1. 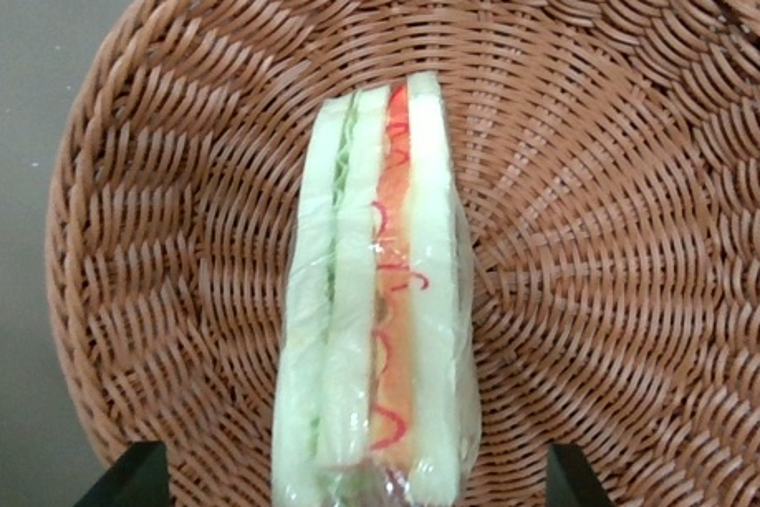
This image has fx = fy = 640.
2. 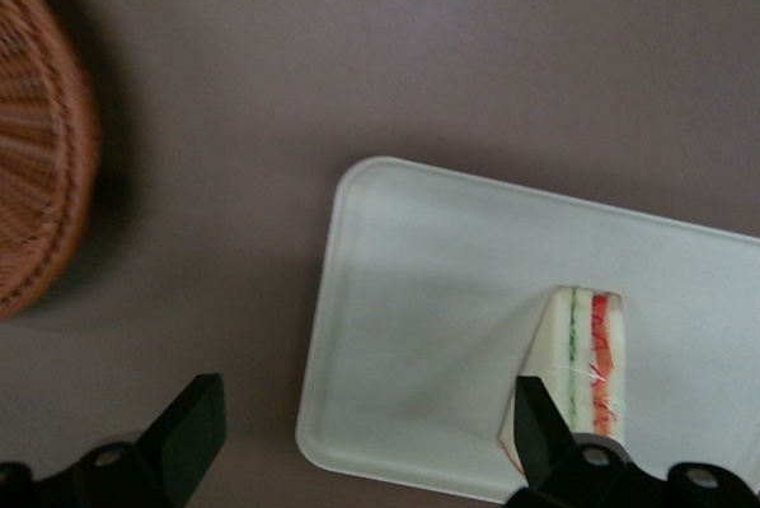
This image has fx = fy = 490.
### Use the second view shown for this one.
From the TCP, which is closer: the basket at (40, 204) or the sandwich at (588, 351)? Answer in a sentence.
Of the basket at (40, 204) and the sandwich at (588, 351), the fingers are closer to the sandwich.

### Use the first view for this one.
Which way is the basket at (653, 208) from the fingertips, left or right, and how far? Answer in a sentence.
To line the gripper up with the basket at (653, 208), it needs to move 10.7 centimetres right.

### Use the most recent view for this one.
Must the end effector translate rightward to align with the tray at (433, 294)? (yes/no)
Yes

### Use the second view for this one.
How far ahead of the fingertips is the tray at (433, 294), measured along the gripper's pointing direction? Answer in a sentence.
Looking down the gripper's axis, the fingertips are behind the tray at (433, 294) by 19.6 centimetres.

